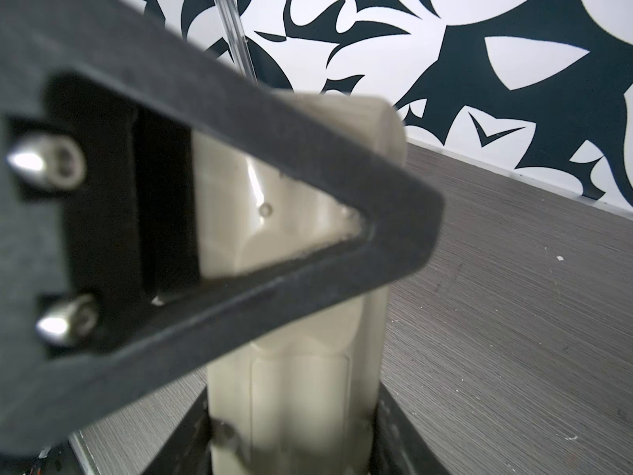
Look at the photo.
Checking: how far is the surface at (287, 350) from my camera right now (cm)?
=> Close to 6.2 centimeters.
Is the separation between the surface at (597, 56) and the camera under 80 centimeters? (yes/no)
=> yes
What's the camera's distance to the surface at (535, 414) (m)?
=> About 0.323 meters.
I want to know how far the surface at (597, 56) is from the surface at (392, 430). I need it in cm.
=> Around 50.2 centimeters, point to point.
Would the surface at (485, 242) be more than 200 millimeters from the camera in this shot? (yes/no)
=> yes
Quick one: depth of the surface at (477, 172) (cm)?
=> Its depth is about 49.7 centimeters.
